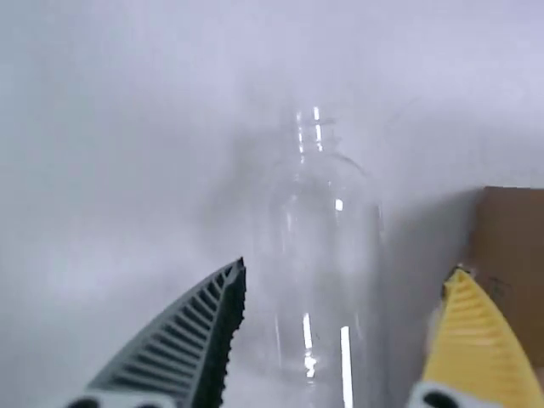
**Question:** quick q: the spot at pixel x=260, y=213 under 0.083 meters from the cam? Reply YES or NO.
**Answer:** NO

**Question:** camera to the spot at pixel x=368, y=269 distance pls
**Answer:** 155 millimeters

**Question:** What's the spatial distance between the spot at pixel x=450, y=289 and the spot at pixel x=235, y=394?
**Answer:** 97 millimeters

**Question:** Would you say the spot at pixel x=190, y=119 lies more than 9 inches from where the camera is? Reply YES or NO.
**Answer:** NO

